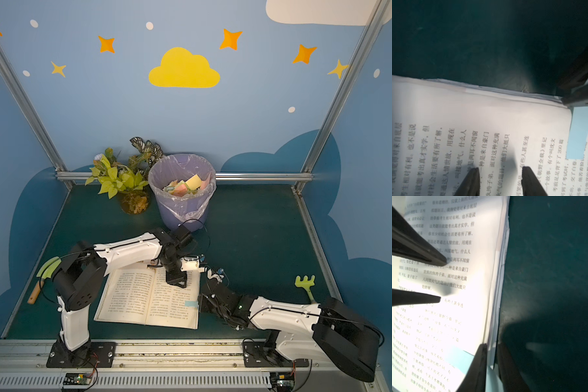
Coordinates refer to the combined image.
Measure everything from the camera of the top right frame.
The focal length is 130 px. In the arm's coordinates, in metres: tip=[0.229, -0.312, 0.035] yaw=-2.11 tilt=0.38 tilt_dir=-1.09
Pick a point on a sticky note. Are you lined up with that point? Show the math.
Sticky note: pixel (579, 131)
Where the gripper would land: (499, 154)
Offset right in the image ~ 0.074 m
Offset up in the image ~ 0.012 m
Image right, in the arm's axes = (cos(yaw), sin(yaw)) = (cos(-2.11), sin(-2.11)) = (-0.513, -0.858)
Image up, in the arm's axes = (-sin(yaw), cos(yaw)) = (0.858, -0.513)
Move = offset right * image right + offset up * image up = 0.074 * (-0.513, -0.858) + 0.012 * (0.858, -0.513) = (-0.028, -0.070) m
Target = tip + move = (0.229, -0.312) + (-0.028, -0.070) = (0.201, -0.382) m
Length of the move = sqrt((-0.028)**2 + (-0.070)**2) = 0.075 m
Lined up (within 0.02 m)? 0.075 >= 0.02, so no
